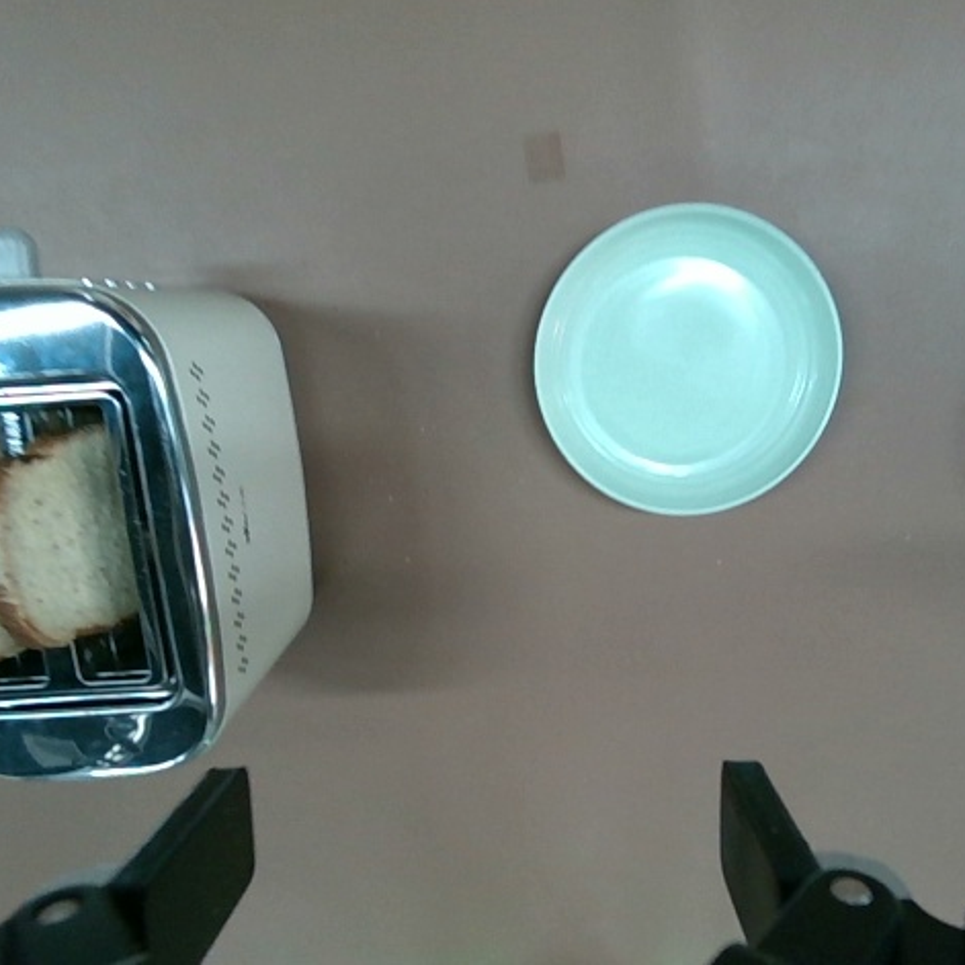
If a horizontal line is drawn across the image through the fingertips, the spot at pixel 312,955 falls below it.
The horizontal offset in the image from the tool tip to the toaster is 231 millimetres to the left.
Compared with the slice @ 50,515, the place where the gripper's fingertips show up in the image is lower.
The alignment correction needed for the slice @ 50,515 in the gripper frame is 212 millimetres to the left and 30 millimetres up.
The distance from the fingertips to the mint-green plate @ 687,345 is 407 millimetres.
